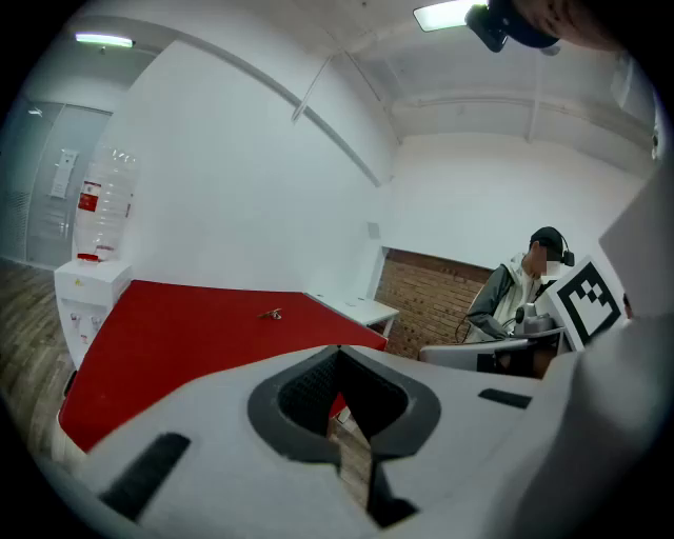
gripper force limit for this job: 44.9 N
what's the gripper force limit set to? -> it's set to 44.9 N.
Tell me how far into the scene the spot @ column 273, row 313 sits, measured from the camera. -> 0.76 m
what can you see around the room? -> water dispenser, red tabletop, seated person, square marker, brick wall, ceiling lights
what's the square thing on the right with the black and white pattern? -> it's a printed marker, the kind used for camera tracking.
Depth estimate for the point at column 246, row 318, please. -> 0.67 m
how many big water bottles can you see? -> there's just one.
